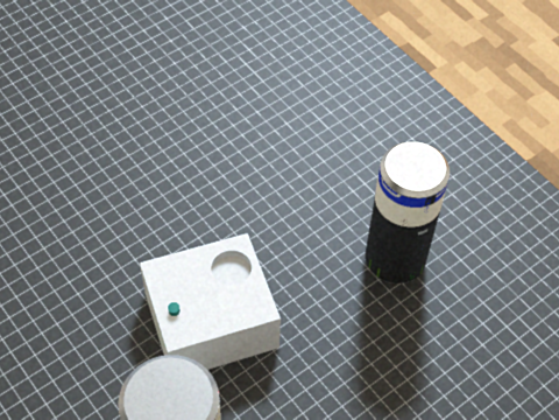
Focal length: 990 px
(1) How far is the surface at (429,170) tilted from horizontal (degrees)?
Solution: ~0°
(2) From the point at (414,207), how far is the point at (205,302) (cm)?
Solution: ~17.8cm
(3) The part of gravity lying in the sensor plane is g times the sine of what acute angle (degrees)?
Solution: ~35°
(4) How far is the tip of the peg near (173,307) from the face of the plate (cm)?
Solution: ~0.6cm
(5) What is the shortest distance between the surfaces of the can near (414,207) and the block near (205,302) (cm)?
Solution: ~9.6cm
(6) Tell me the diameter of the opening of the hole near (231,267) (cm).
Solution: ~3.3cm
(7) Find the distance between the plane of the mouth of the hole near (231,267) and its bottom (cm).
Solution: ~0.9cm
